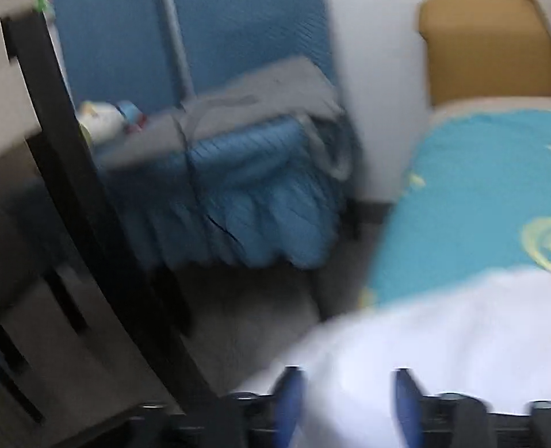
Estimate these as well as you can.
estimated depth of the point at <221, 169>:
25.4in
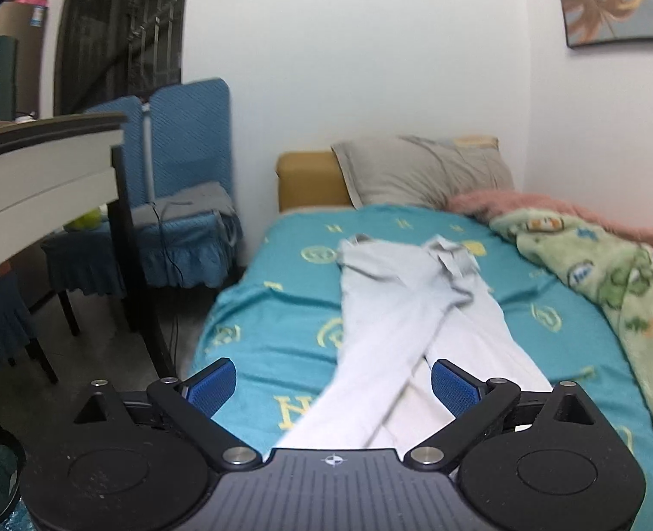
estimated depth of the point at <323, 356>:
15.1in
